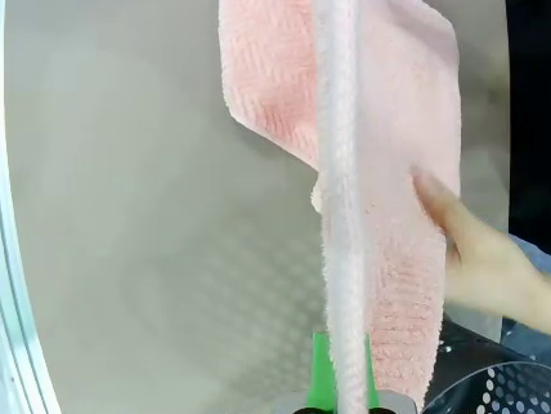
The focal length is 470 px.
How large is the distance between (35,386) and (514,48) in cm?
86.1

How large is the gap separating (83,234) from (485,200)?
1.583 ft

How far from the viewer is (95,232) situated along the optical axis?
0.489 m

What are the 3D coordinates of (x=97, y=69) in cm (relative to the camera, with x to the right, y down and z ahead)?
(-19.3, -14.9, 46.4)

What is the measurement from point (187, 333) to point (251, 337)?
75mm

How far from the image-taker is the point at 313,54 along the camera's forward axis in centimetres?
48.5

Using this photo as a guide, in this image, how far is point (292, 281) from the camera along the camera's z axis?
526mm

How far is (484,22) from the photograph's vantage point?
51.0 cm

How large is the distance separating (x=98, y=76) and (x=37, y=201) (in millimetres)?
151

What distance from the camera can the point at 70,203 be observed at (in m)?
0.481

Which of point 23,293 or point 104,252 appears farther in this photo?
point 23,293

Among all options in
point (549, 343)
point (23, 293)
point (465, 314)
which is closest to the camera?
point (465, 314)

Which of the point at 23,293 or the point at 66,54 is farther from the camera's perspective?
the point at 23,293

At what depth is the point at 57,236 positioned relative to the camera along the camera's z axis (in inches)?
19.05

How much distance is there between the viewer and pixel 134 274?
0.501 m

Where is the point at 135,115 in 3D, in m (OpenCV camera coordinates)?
(-0.149, -0.098, 0.477)

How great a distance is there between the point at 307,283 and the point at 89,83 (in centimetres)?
33.0

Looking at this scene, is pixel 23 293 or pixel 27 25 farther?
pixel 23 293

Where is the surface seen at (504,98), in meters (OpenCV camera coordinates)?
(0.284, -0.142, 0.529)

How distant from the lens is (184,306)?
1.687ft

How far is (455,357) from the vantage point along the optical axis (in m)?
0.396

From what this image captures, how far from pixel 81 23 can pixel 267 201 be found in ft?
0.943

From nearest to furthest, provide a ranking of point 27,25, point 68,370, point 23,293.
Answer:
point 27,25 → point 68,370 → point 23,293
